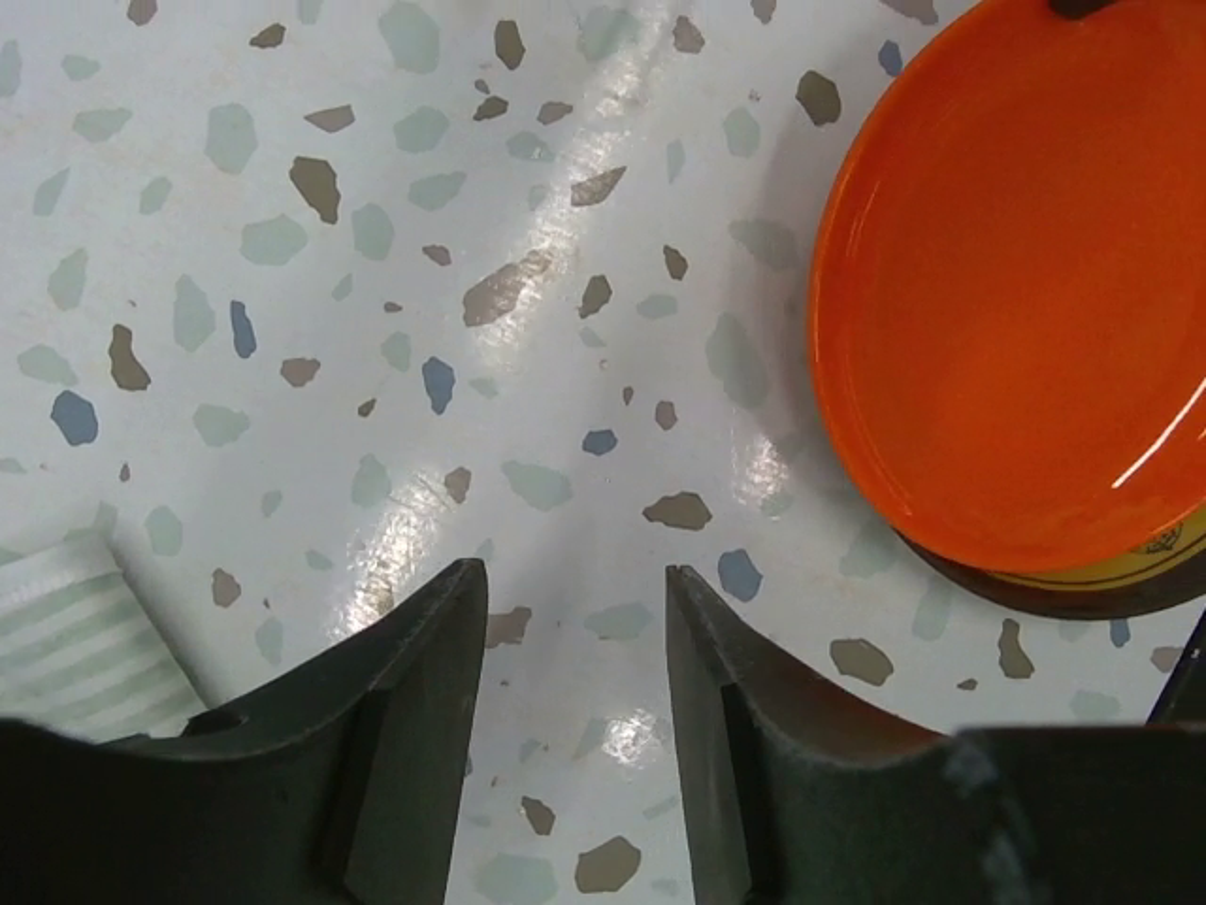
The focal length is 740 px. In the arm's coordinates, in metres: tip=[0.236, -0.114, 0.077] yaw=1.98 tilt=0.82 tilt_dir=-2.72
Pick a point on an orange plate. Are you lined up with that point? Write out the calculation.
Orange plate: at (1007, 321)
Going straight down, the gripper lands at: (587, 536)
Error right in the image ≈ 0.118 m
Error up in the image ≈ 0.062 m
Image right, in the arm's axes = (cos(yaw), sin(yaw)) = (cos(1.98), sin(1.98)) = (-0.398, 0.917)
Image up, in the arm's axes = (-sin(yaw), cos(yaw)) = (-0.917, -0.398)
Move = error right × image right + error up × image up = 0.118 × (-0.398, 0.917) + 0.062 × (-0.917, -0.398) = (-0.104, 0.084) m
Target = tip + move = (0.236, -0.114) + (-0.104, 0.084) = (0.132, -0.030) m
Distance to move = √((-0.104)² + 0.084²) = 0.134 m
Lined up (within 0.02 m)? 0.134 ≥ 0.02, so no
